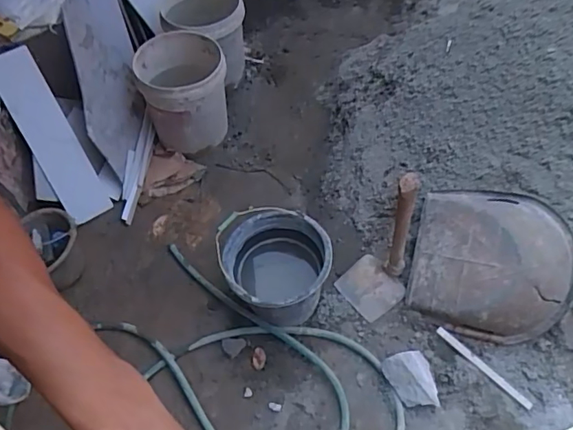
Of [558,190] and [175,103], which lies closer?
[558,190]

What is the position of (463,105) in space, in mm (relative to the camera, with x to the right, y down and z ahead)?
(514, -318, 1508)

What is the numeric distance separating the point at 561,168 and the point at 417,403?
2.352 feet

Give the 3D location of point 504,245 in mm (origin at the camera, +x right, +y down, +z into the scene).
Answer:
(547, 76, 1311)

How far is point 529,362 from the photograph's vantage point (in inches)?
54.93

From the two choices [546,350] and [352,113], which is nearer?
[546,350]

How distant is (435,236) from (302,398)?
582 mm

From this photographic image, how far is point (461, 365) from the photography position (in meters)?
1.383

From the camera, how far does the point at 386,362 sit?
1.372 meters

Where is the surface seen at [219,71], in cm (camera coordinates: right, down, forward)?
(-21.4, -45.7, 161.4)

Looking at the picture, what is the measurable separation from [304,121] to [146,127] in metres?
0.583

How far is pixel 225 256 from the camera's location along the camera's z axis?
1.403 m

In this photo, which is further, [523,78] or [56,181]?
[56,181]

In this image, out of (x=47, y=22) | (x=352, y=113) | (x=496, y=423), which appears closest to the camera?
(x=496, y=423)

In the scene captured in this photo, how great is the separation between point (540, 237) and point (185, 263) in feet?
3.303

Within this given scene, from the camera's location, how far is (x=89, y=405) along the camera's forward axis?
0.351 m

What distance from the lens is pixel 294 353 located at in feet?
4.682

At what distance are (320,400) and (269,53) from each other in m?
1.382

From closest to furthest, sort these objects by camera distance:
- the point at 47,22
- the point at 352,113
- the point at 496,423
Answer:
the point at 496,423 < the point at 47,22 < the point at 352,113

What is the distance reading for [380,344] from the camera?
1.456 m

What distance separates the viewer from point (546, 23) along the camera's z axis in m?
1.402

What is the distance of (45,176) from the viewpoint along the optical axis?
162.0 cm

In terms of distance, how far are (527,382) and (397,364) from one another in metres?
0.350
